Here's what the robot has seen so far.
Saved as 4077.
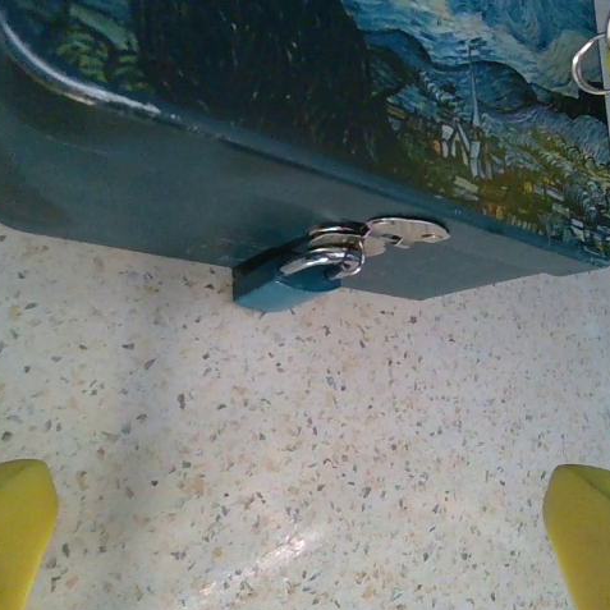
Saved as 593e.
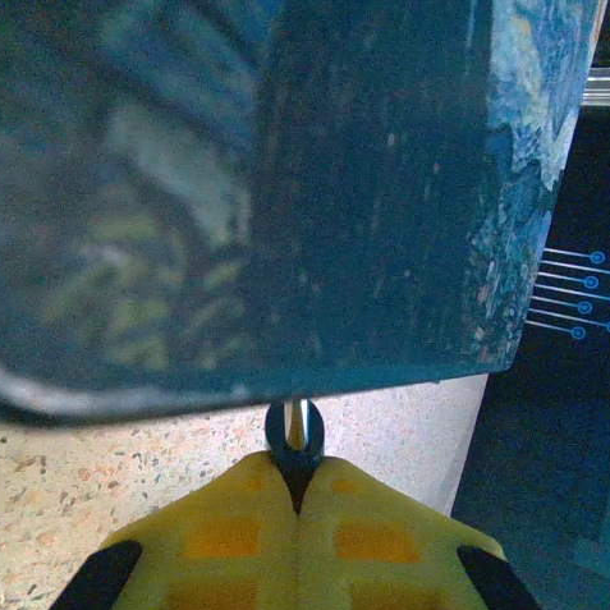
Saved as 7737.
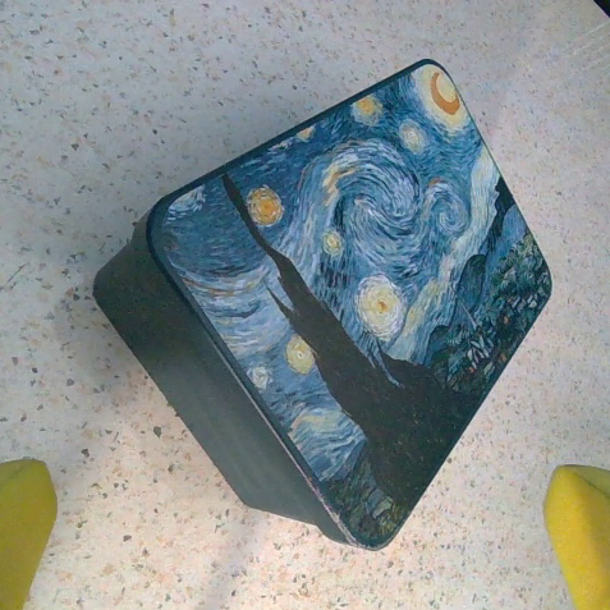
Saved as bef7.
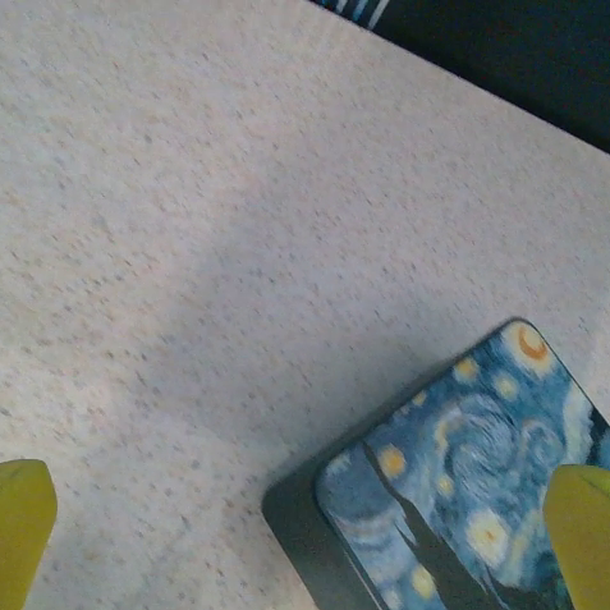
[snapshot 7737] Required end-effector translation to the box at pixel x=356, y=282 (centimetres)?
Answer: Move the gripper 1.9 cm right, 0.2 cm up and 9.0 cm forward.
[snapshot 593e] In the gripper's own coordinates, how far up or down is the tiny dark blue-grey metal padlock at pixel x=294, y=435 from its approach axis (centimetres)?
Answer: That's 1.2 cm up, gripper frame.
